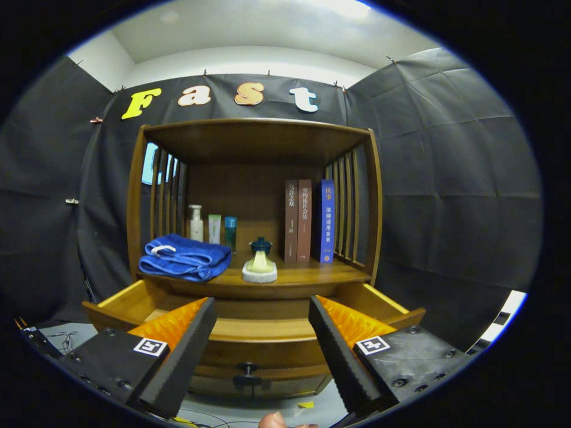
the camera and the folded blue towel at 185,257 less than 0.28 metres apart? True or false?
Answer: false
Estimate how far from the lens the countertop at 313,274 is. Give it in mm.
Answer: 423
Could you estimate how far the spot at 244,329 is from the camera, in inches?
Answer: 13.0
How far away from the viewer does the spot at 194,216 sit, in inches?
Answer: 22.4
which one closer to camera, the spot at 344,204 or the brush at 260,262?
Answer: brush at 260,262
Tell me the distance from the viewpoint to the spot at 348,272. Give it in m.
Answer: 0.430
